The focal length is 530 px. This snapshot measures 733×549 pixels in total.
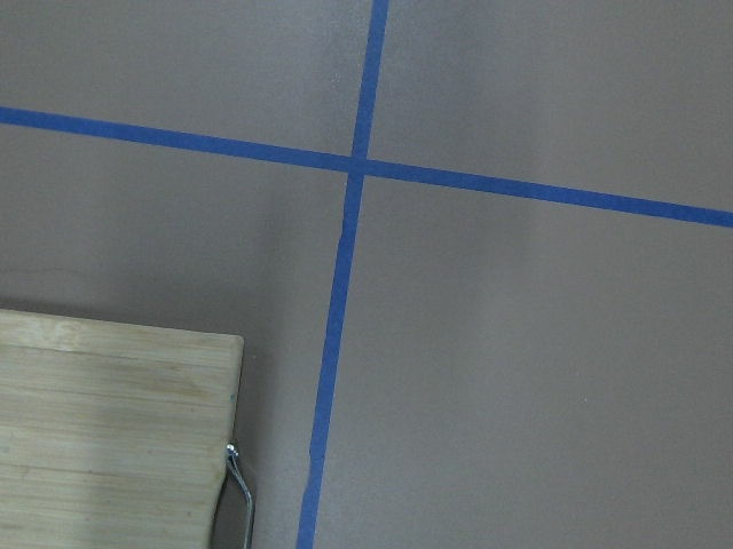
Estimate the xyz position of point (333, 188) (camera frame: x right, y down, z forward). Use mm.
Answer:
(-22, -54, 339)

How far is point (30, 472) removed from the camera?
30.3 centimetres

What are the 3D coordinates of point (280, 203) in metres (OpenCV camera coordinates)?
(-0.056, -0.044, 0.337)

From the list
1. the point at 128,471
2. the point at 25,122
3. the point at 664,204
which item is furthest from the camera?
the point at 664,204

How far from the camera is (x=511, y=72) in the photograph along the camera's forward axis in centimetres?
35.0

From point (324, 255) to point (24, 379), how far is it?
188 millimetres

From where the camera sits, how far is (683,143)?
35.5 cm

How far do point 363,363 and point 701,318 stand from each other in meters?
0.226

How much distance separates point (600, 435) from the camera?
1.125 feet

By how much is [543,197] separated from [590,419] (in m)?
0.148

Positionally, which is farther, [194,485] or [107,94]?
[107,94]

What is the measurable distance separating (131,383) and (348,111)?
213 millimetres

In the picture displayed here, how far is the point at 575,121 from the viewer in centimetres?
35.1

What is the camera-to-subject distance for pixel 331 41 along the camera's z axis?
34.3 centimetres

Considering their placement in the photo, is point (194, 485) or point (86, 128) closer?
point (194, 485)

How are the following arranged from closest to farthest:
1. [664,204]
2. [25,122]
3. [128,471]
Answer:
1. [128,471]
2. [25,122]
3. [664,204]

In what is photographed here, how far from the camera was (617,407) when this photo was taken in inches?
13.56

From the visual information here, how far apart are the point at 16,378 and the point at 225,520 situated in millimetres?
148

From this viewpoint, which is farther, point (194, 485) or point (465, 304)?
point (465, 304)

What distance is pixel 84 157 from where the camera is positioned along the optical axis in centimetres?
33.0

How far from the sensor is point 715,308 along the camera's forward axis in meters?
0.352

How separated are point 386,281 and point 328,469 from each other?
123mm

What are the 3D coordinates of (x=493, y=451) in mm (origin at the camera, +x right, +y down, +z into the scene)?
(80, 114, 338)
